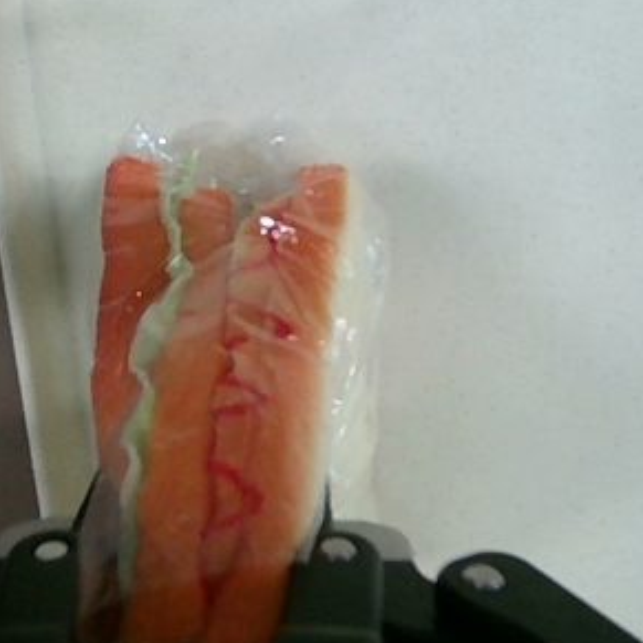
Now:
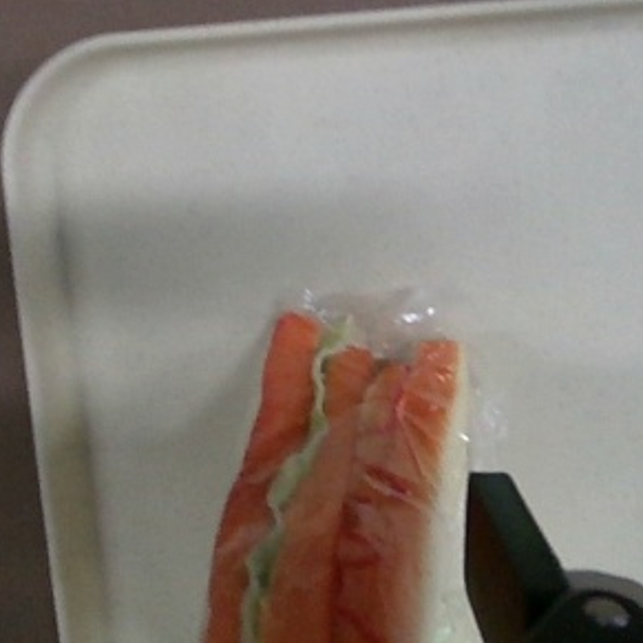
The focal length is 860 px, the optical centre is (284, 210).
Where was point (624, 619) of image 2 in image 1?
on the gripper
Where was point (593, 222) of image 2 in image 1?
out of view
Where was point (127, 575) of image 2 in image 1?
hidden
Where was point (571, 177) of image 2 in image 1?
[621, 6]
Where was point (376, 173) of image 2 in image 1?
[397, 6]
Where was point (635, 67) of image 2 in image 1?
out of view
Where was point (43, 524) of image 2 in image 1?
[24, 427]
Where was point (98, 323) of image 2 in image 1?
[80, 192]
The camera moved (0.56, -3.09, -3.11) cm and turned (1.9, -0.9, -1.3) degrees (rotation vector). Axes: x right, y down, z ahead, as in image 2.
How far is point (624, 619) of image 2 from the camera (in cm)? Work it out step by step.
Match in image 1: it moves with the camera, so can't triangulate
Estimated depth ~ 10.1 cm
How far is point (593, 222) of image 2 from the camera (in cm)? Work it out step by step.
Match in image 1: out of view, so can't triangulate
Estimated depth ~ 23.4 cm
